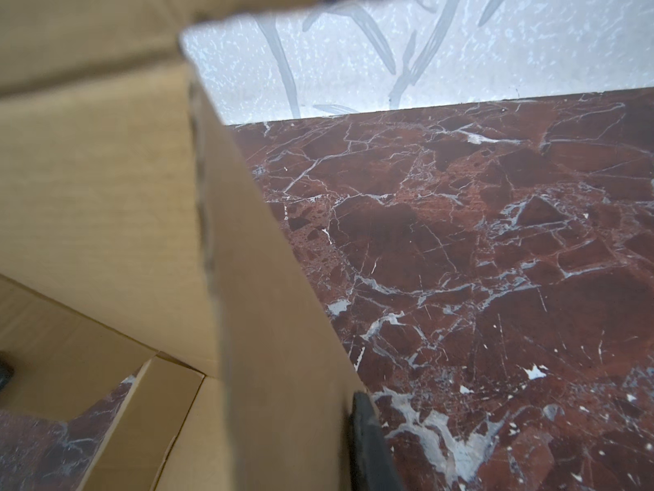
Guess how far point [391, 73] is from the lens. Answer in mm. 477 millimetres
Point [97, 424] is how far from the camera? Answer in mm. 249 millimetres
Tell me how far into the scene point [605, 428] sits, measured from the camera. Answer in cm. 16.1 centimetres
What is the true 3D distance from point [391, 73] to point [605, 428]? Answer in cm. 50.1 centimetres
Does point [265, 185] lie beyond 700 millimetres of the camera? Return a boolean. false
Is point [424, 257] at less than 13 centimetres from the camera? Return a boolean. false
